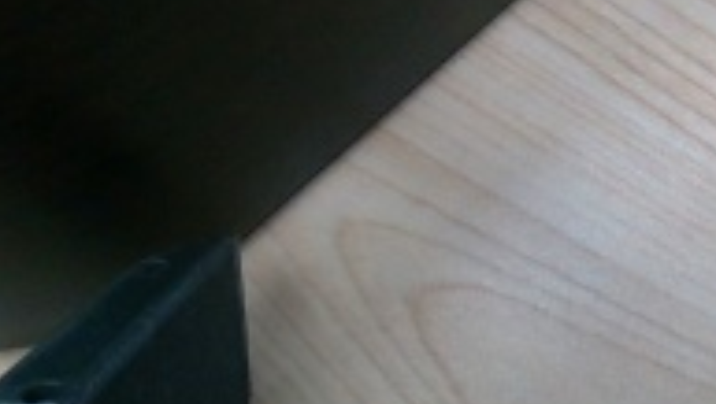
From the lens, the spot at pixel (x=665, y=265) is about 10.5 centimeters away.
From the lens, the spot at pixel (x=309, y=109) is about 10.7 centimeters away.
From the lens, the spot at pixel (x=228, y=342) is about 8.6 centimeters away.
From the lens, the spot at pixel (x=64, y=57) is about 7.6 centimeters away.
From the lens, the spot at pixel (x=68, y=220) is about 9.1 centimeters away.
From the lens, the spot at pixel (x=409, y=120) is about 12.3 centimeters away.
